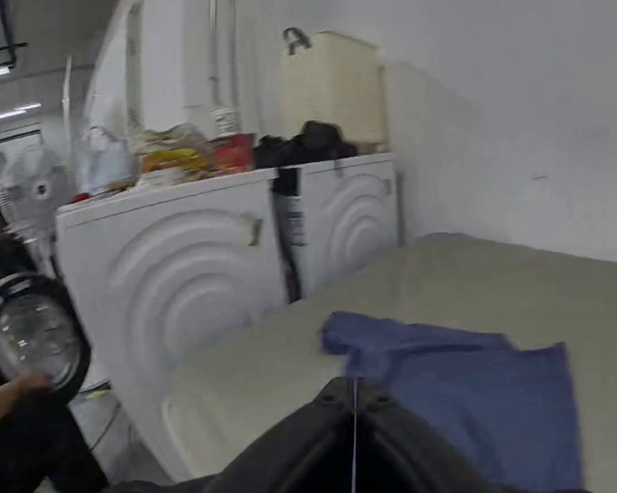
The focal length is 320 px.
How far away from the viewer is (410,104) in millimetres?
1283

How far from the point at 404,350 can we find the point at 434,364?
6.3 cm

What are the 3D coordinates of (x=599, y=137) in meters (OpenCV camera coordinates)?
(0.999, -0.395, 0.747)

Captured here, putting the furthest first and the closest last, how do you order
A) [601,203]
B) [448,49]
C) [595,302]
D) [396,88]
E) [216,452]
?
[396,88] → [448,49] → [601,203] → [595,302] → [216,452]

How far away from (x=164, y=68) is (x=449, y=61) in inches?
59.81

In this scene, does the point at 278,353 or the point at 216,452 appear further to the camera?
the point at 278,353

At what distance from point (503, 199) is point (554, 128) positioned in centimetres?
35.8

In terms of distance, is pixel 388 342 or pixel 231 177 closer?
pixel 388 342

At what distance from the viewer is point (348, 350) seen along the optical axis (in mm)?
572

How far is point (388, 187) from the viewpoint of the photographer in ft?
4.139

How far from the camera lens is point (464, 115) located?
1.121m

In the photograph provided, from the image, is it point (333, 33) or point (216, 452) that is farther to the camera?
point (333, 33)

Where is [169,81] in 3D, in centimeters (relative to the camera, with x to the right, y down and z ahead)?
(-79.8, -90.3, 153.1)

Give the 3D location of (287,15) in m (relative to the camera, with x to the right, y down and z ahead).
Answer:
(-0.184, -1.444, 1.674)

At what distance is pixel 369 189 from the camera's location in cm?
116.2

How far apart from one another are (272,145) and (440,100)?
0.744 metres

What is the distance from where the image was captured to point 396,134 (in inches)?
54.34

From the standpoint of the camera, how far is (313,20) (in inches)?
60.86

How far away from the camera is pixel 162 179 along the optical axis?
2.476 feet

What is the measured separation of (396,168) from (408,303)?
0.880m

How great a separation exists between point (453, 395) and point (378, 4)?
5.377 feet

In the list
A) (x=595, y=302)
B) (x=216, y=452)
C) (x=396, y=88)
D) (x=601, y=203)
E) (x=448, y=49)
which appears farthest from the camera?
(x=396, y=88)

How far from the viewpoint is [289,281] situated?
39.43 inches
